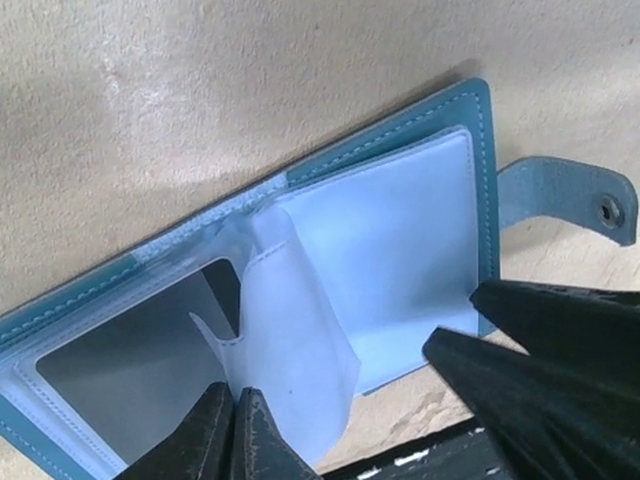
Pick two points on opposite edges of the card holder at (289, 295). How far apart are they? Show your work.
Actual size ≈ 18.3 cm
Opposite edges: (30, 456), (583, 164)
Size in pixels = √((583 − 30)² + (456 − 164)²) = 625 px
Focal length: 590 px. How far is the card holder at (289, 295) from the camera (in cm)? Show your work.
Distance from the camera = focal length × actual size / size in pixels = 590 × 18.3 / 625 = 17.3 cm
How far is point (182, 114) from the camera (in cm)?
13.1
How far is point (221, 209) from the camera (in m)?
0.15
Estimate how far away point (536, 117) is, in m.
0.17
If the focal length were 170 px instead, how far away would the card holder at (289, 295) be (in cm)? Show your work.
Distance from the camera = focal length × actual size / size in pixels = 170 × 18.3 / 625 = 5.0 cm
